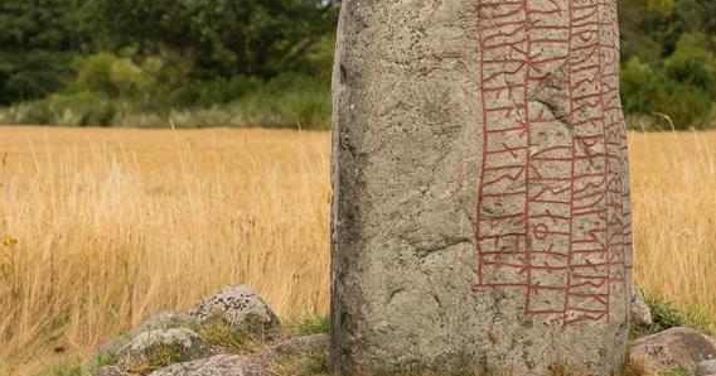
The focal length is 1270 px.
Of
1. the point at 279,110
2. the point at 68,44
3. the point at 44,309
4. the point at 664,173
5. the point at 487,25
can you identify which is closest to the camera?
the point at 487,25

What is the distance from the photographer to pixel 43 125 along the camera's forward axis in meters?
35.0

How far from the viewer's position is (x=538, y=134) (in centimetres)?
544

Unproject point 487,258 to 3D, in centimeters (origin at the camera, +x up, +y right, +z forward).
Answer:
(-29, 55, 548)

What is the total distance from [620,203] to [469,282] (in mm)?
778

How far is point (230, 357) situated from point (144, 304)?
10.4 feet

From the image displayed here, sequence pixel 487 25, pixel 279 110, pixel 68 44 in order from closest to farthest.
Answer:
1. pixel 487 25
2. pixel 279 110
3. pixel 68 44

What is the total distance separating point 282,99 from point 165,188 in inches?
701

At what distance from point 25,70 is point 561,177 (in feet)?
131

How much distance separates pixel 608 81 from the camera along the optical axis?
220 inches

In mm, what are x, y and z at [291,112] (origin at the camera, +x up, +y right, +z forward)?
(1625, -1436, 27508)

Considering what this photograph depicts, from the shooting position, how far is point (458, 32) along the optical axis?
17.6 feet

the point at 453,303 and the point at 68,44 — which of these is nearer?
the point at 453,303

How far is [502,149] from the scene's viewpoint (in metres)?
5.40

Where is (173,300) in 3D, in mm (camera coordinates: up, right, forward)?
(-797, -1307, 9012)

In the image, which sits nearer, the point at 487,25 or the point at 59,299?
the point at 487,25

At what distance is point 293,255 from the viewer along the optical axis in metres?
9.62

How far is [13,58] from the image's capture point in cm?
4307

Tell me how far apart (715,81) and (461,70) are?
28.4m

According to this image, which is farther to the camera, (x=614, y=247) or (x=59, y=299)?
(x=59, y=299)

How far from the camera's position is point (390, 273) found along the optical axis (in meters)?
5.51

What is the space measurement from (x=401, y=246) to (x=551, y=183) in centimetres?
69

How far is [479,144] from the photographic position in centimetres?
539
